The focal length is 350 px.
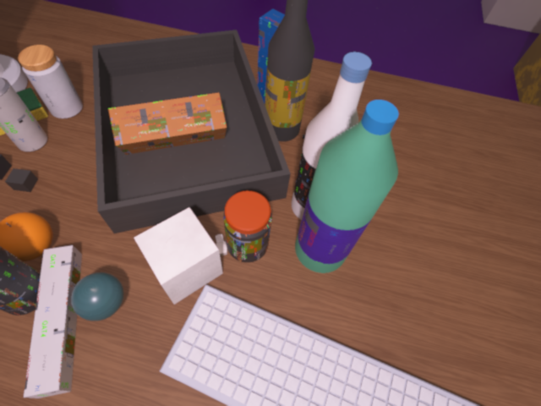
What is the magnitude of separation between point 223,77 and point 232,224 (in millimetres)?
451

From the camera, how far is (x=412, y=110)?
773 millimetres

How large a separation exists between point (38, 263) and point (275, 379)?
1.327ft

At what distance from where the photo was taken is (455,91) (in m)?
0.814

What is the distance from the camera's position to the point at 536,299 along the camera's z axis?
56.2 centimetres

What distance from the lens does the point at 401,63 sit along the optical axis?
2.027 metres

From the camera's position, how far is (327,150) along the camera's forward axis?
0.379 meters

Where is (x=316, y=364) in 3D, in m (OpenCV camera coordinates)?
(0.063, 0.222, 0.477)

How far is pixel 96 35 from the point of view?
0.843 m

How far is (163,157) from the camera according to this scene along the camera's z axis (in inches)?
26.03

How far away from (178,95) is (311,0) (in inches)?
78.18

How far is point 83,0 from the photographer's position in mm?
2168

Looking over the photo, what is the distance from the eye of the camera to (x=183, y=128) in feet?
2.007

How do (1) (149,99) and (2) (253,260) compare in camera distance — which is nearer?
(2) (253,260)

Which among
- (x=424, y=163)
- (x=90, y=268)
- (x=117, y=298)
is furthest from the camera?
(x=424, y=163)

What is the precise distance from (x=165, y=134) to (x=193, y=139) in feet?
0.212

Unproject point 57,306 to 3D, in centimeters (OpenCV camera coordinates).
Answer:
(-29.2, 14.2, 47.8)

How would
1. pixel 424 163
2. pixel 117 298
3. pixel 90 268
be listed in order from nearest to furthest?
pixel 117 298, pixel 90 268, pixel 424 163

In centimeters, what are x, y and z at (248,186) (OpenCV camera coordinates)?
(-3.7, -2.7, 56.7)

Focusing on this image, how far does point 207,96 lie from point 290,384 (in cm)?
48.3

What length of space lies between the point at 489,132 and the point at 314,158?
1.671ft

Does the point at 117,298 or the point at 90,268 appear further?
the point at 90,268

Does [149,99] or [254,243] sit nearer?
[254,243]
